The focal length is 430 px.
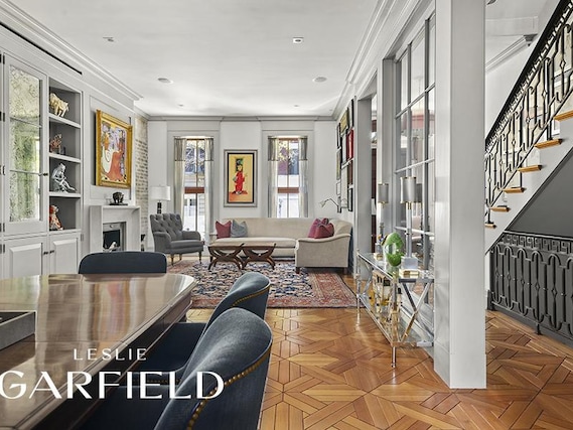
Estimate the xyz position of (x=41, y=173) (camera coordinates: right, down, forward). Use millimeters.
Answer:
(-2603, -439, 4626)

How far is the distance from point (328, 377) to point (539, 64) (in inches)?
113

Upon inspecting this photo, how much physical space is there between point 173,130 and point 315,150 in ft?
10.1

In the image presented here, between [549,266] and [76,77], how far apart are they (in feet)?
18.3

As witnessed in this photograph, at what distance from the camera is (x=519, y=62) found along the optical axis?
4609 mm

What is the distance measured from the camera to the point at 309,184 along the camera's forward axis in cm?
918

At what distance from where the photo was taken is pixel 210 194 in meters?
9.26

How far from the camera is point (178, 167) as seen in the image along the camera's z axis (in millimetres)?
9297

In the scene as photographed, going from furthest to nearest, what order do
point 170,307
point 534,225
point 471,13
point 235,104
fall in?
point 235,104 > point 534,225 > point 471,13 > point 170,307

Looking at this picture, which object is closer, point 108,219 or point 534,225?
point 534,225

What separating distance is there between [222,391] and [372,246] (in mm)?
5944

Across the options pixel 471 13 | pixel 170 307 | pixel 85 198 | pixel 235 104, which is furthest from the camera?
pixel 235 104

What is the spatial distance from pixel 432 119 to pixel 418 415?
2.08 metres

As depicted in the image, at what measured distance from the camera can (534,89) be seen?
3491mm

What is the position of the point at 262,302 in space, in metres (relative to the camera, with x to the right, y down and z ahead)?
(-0.07, 0.26, 1.28)

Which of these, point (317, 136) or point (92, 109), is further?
point (317, 136)

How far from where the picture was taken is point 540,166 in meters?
3.02

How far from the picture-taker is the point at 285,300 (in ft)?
15.8

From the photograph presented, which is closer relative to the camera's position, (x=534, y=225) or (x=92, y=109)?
(x=534, y=225)

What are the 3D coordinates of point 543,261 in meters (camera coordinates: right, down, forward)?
(2.11, 0.38, 3.56)

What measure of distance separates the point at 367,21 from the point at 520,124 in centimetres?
181

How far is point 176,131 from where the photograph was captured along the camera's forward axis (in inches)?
367

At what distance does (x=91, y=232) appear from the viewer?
18.8 feet
